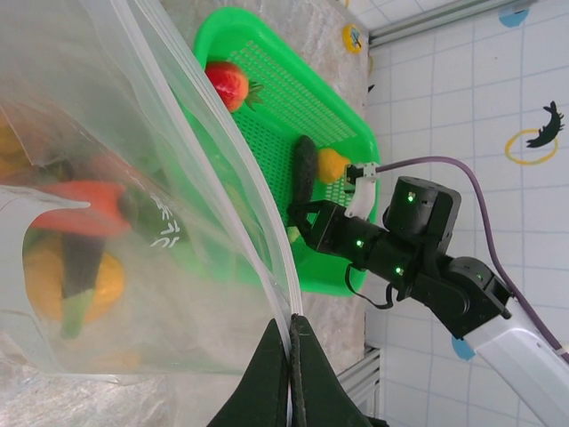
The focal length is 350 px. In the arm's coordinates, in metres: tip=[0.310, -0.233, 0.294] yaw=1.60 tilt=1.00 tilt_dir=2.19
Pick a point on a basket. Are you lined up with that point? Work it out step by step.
Basket: at (293, 99)
Spot straight below the gripper: (2, 260)
Error right in the picture: about 0.288 m
Error up in the picture: about 0.185 m
Picture right, in the arm's axes = (cos(yaw), sin(yaw)) = (cos(1.60), sin(1.60)) = (-0.029, 1.000)
Picture up, in the arm's axes = (-sin(yaw), cos(yaw)) = (-1.000, -0.029)
Move = error right * picture right + error up * picture up = 0.288 * (-0.029, 1.000) + 0.185 * (-1.000, -0.029) = (-0.193, 0.283) m
Goal = tip + move = (0.310, -0.233) + (-0.193, 0.283) = (0.117, 0.050) m
Length of the move = sqrt((-0.193)^2 + 0.283^2) = 0.343 m
Lined up (within 0.02 m)? 0.343 >= 0.02, so no
